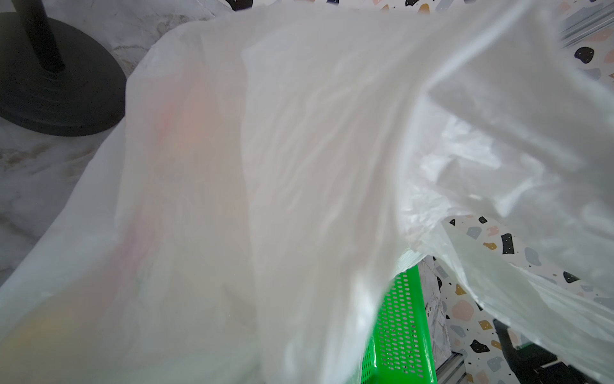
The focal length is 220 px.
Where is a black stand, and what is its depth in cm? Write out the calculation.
Pixel: (56, 83)
Opposite edges: (63, 22), (63, 135)
Size in pixels = 135 - 22 = 113 px
Real size ~ 11.5 cm
Depth = focal length * real size / size in pixels = 220 * 11.5 / 113 = 22.4 cm
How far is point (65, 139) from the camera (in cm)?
22.0
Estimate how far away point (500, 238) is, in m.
0.61
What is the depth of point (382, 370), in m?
0.36
